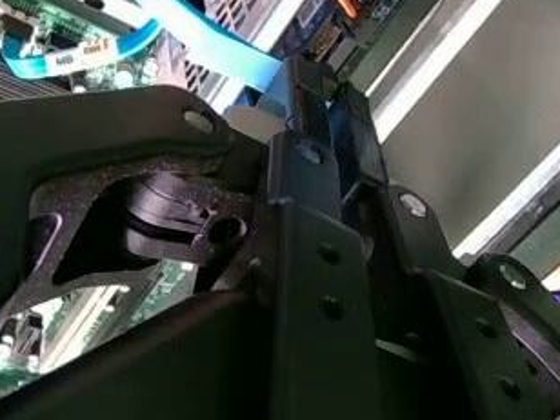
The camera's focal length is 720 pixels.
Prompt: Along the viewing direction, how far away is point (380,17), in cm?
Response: 15.6

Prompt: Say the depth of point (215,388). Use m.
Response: 0.077

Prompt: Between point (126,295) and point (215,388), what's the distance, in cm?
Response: 33.4

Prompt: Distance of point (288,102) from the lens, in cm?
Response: 14.3

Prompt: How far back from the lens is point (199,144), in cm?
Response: 10.6

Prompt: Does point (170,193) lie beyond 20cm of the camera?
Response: no

